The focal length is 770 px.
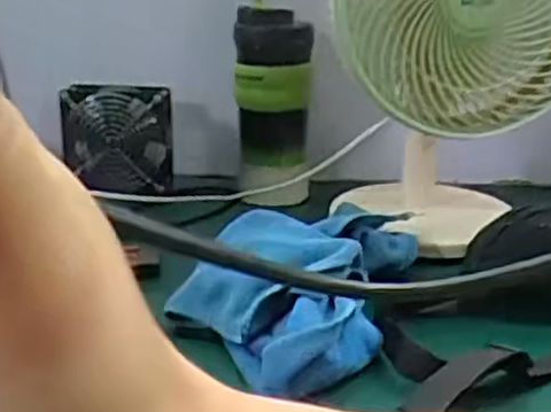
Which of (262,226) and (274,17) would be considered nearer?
(262,226)

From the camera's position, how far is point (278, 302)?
513 mm

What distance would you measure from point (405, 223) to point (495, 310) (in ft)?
0.42

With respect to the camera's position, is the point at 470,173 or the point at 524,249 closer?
the point at 524,249

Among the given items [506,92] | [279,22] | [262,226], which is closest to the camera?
[262,226]

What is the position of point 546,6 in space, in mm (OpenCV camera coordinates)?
(228, -167, 644)

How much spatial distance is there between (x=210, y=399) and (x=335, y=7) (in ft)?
1.85

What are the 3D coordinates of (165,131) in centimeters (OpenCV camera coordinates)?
(-12.8, -8.7, 90.1)

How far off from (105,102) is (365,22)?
14.14 inches

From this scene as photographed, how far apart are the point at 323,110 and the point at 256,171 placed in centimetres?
10.6

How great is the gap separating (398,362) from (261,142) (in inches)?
15.26

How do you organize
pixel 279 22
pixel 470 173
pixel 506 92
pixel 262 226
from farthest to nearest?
1. pixel 470 173
2. pixel 279 22
3. pixel 506 92
4. pixel 262 226

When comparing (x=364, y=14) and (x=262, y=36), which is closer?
(x=364, y=14)

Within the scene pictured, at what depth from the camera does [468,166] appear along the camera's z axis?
0.90m

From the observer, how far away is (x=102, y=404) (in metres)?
0.11

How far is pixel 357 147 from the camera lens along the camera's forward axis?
0.84 metres

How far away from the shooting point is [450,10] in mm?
647

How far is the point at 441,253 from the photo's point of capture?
70.5 centimetres

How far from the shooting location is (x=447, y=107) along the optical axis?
690 mm

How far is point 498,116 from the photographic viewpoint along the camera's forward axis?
68.7cm

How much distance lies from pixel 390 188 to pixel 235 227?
1.008ft

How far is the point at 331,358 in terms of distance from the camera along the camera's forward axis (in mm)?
481

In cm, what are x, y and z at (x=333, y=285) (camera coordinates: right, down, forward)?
(2.1, 2.8, 27.0)
